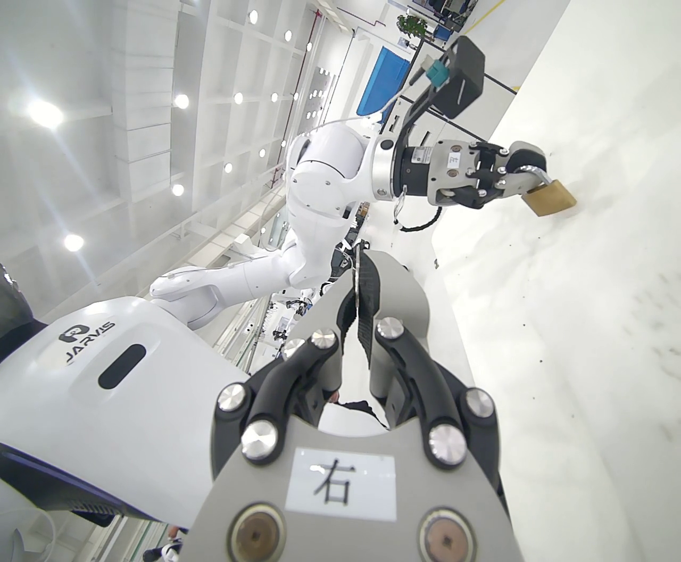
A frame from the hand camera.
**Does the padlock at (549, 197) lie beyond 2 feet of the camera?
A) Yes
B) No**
B

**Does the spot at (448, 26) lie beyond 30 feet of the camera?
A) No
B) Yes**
A

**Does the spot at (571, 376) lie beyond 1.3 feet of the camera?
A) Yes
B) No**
B

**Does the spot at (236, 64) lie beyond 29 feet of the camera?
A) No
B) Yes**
A

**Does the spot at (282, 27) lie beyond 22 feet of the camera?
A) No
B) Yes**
A

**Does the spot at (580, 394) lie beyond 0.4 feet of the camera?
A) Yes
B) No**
A

